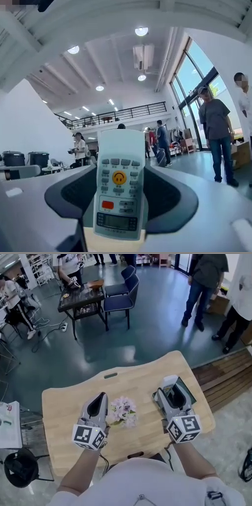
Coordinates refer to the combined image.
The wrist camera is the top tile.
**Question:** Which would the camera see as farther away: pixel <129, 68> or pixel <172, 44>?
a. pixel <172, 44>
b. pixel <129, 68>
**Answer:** b

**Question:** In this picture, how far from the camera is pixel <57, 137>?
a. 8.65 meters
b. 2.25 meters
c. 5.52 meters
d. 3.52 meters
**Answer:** d

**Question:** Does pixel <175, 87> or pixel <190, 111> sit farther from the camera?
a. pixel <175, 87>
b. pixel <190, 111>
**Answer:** a

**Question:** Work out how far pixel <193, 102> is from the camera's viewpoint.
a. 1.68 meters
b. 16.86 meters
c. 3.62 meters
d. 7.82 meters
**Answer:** c

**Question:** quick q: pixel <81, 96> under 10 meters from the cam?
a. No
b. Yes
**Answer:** b

